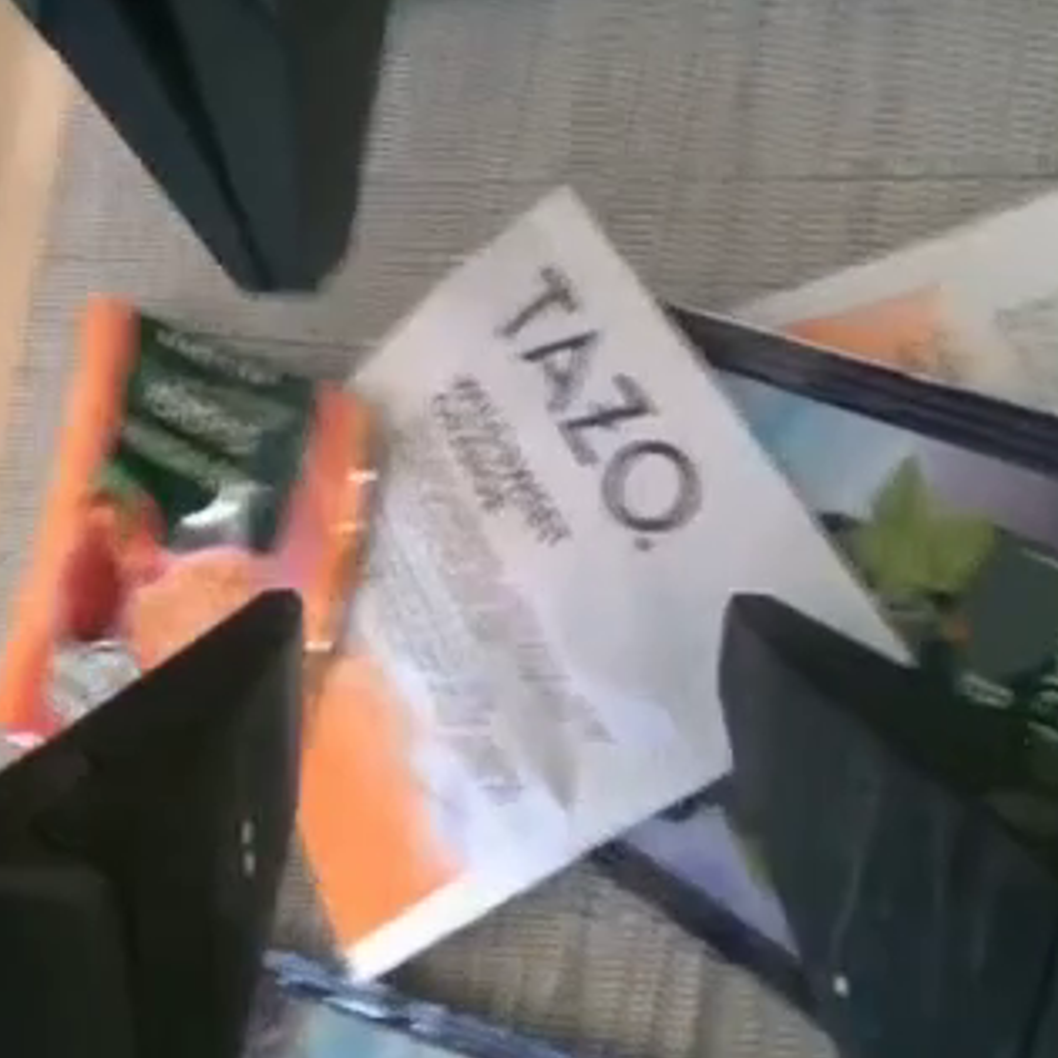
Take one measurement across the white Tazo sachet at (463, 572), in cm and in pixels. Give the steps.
Actual span ≈ 5.7 cm
Edge pixels: (371, 434), (634, 825)
Span in the image = √((634 - 371)² + (825 - 434)²) = 471 px
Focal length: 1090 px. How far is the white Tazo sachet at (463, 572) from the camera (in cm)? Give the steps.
Depth = focal length × actual span / span in the image = 1090 × 5.7 / 471 = 13.2 cm
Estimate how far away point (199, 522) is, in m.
0.149
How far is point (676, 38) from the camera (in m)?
0.135
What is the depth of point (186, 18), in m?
0.091
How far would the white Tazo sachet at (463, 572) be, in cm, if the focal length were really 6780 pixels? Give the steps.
Depth = focal length × actual span / span in the image = 6780 × 5.7 / 471 = 82.1 cm
